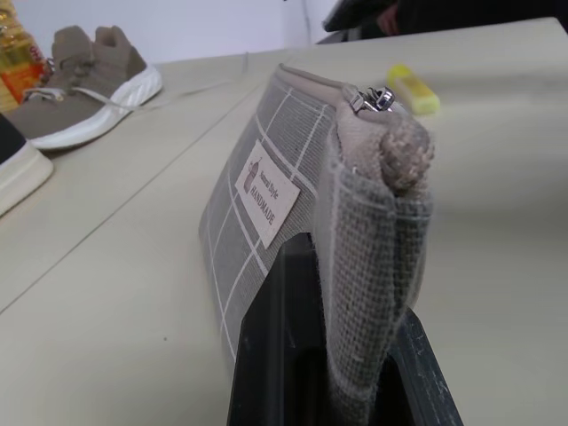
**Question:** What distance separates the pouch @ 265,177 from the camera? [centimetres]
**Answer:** 13.9 cm

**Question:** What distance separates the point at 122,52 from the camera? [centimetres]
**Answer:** 49.1 cm

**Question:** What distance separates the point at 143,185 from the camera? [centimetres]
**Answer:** 31.9 cm

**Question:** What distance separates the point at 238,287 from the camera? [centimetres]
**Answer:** 14.7 cm

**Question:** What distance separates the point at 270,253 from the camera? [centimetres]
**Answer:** 12.7 cm

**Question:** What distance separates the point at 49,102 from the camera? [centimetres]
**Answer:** 41.7 cm

